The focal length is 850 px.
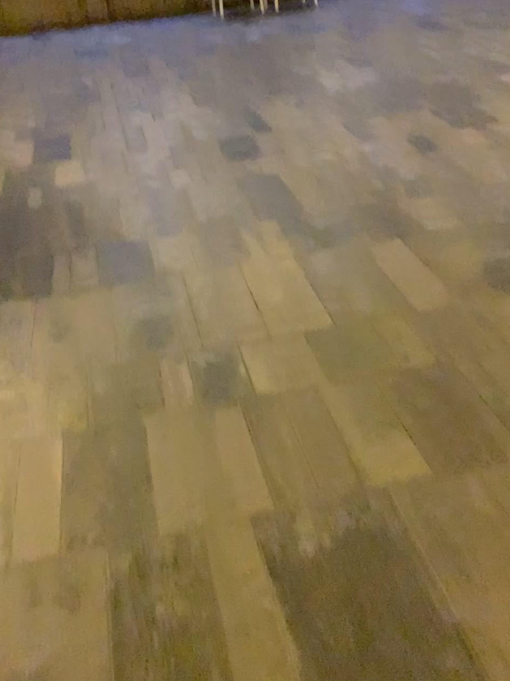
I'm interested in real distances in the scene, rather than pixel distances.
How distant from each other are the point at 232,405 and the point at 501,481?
72 centimetres

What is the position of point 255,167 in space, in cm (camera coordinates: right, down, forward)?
(1, -83, 407)

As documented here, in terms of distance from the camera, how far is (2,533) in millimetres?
1865

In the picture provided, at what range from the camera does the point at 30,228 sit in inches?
138

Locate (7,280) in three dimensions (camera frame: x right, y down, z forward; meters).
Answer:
(-0.89, -0.22, 3.07)

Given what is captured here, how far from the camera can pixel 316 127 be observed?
14.9 feet

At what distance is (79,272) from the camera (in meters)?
3.09

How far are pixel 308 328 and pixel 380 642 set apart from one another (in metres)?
1.20

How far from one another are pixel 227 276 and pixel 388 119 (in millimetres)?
1968

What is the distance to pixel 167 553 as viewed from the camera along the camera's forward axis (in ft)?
5.86

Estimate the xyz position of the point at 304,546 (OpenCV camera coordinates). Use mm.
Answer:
(100, 413, 1751)

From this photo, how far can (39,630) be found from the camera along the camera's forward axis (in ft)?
5.30

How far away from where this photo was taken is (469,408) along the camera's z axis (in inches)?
83.4

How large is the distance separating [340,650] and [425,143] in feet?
10.1

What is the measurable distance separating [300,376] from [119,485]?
0.60 meters

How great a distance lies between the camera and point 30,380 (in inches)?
95.7

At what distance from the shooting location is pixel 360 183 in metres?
3.74

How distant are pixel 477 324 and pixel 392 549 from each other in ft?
3.25
